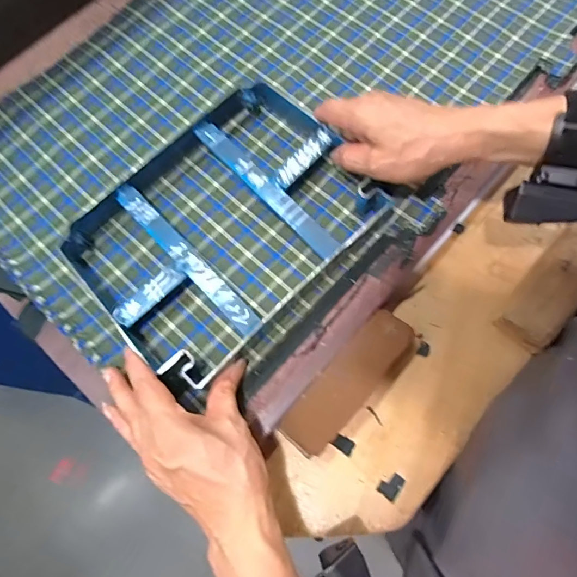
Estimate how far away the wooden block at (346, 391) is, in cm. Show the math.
Edges: (405, 323), (293, 444)
Physical span ≈ 15.0 cm
Span in the image = sqrt((405 - 293)^2 + (444 - 323)^2) = 165 px
Focal length ≈ 430 px
Depth = focal length * physical span / span in the image = 430 * 15.0 / 165 = 39.1 cm
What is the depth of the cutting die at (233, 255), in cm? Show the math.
Edges: (124, 338), (339, 136)
Physical span ≈ 27.6 cm
Span in the image = sqrt((339 - 124)^2 + (338 - 136)^2) = 295 px
Depth = focal length * physical span / span in the image = 430 * 27.6 / 295 = 40.2 cm
